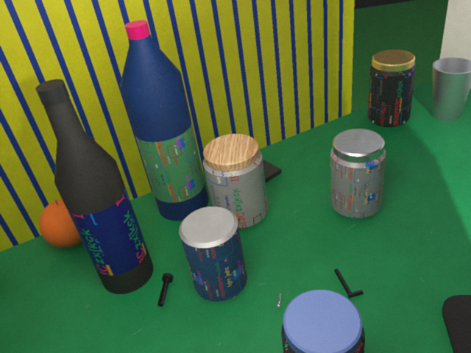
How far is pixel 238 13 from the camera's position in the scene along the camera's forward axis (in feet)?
3.487

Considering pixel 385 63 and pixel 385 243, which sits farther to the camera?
pixel 385 63

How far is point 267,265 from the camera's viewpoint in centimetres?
61.8

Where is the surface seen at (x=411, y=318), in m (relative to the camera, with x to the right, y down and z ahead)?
(0.210, 0.170, 0.521)

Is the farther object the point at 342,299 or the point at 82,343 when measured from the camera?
the point at 82,343

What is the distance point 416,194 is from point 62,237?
0.558 metres

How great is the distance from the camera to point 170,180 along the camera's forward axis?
66.9cm

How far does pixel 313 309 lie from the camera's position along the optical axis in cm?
39.2

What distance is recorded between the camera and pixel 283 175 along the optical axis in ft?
2.565

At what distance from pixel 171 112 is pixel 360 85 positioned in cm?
194.6

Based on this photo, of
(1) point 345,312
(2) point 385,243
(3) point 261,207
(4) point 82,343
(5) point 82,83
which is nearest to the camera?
(1) point 345,312

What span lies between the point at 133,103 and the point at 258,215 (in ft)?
0.822

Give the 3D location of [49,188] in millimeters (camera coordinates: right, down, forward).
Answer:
(-454, 30, 1064)

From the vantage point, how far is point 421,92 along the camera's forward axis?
95.8 cm

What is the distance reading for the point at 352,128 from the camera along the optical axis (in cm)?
87.7

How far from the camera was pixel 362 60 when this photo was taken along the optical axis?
8.560 feet

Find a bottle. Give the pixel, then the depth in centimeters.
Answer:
(96, 197), 51.1 centimeters

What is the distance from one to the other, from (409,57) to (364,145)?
0.951ft
